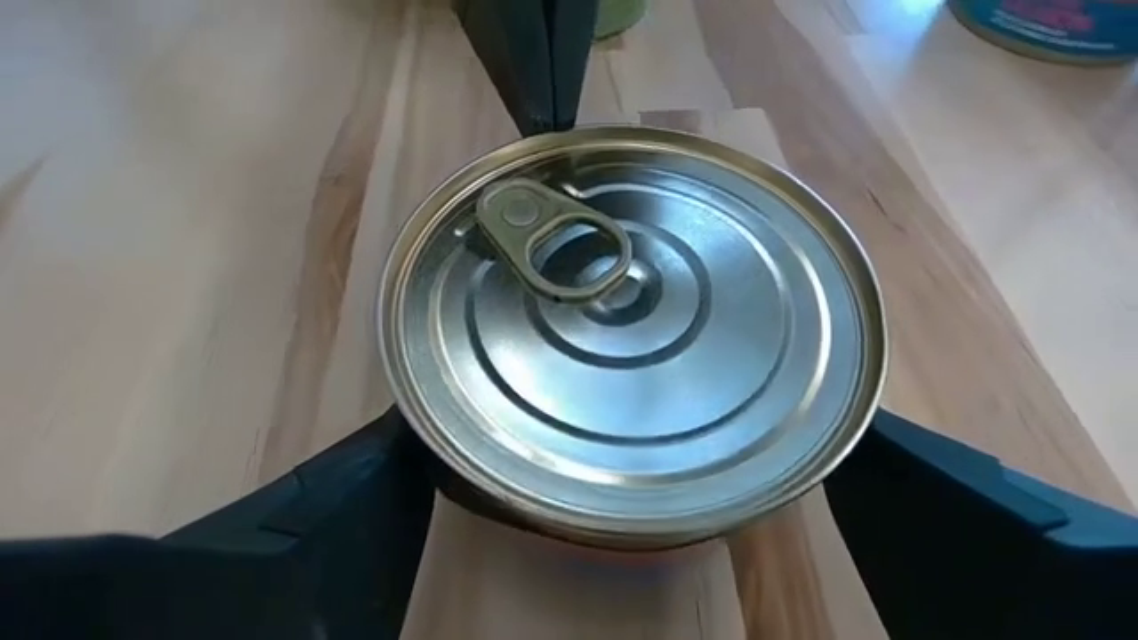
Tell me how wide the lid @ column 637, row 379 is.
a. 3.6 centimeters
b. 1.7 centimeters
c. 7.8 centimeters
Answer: c. 7.8 centimeters
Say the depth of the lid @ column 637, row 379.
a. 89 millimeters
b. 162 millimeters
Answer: a. 89 millimeters
